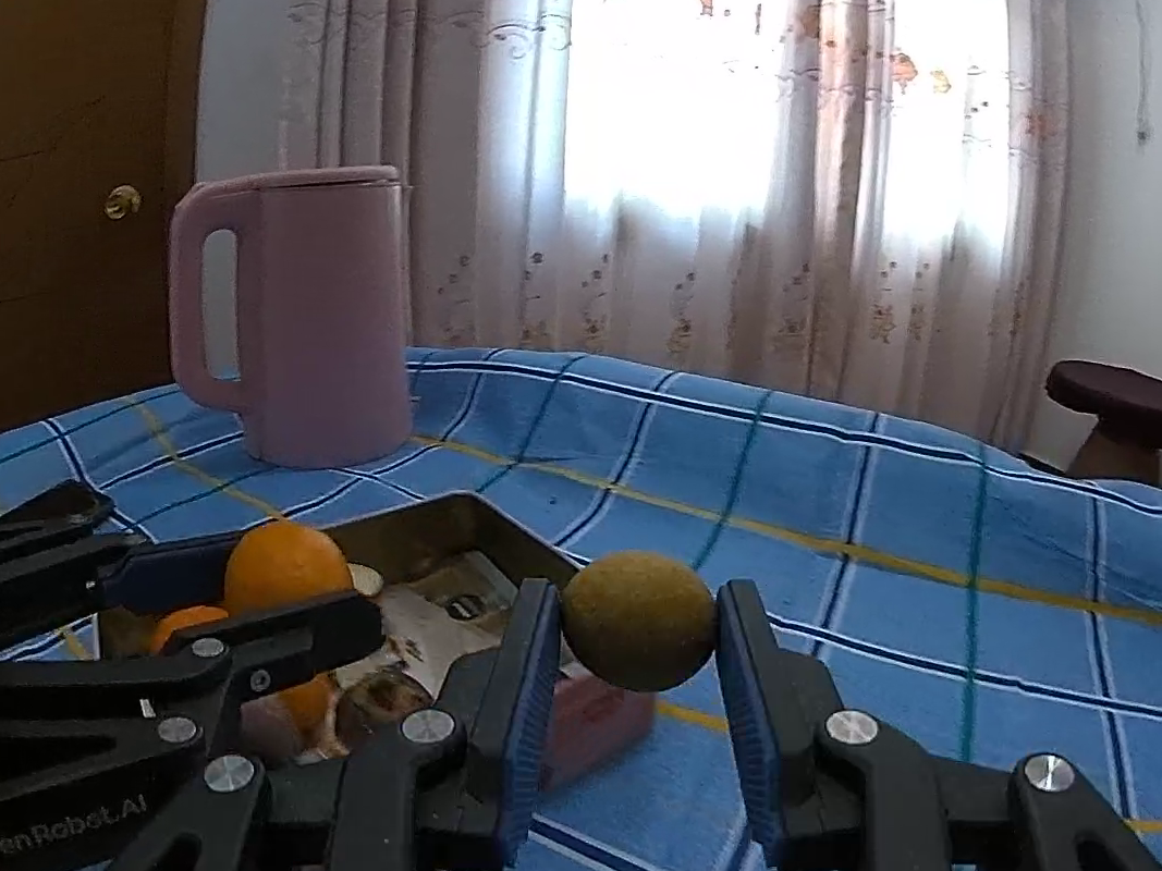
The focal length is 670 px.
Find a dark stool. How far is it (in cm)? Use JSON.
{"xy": [1147, 416], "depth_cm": 148.6}
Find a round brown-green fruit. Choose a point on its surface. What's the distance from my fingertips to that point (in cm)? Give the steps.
Where the fingertips would meet: at (636, 610), depth ~ 12.9 cm
Round brown-green fruit: at (638, 617), depth ~ 11.0 cm
Forward = object depth - fingertip depth = 11.0 - 12.9 = -1.9 cm
Right of the fingertips ~ 0.0 cm
Down from the fingertips ~ -0.4 cm
Total distance = sqrt(forward**2 + right**2 + down**2) = sqrt((-1.9)**2 + 0.0**2 + (-0.4)**2) = 1.9 cm
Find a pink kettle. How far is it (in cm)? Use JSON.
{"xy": [318, 391], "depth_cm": 43.9}
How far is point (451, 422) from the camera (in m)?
0.52
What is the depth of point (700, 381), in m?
0.48
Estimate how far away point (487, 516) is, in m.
0.32
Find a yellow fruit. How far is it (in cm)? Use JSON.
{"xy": [282, 563], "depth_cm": 14.5}
